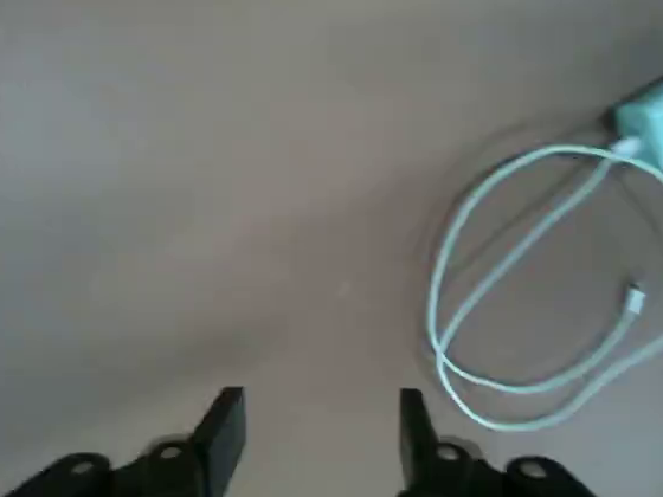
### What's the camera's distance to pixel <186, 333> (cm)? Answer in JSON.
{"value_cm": 27.6}

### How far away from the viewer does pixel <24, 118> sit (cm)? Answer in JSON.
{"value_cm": 22.8}

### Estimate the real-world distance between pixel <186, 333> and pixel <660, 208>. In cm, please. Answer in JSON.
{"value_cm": 30.4}

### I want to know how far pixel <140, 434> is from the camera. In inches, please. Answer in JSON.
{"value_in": 11.7}

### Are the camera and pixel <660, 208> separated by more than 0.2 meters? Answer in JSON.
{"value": true}

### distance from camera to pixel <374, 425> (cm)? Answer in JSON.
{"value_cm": 31.6}

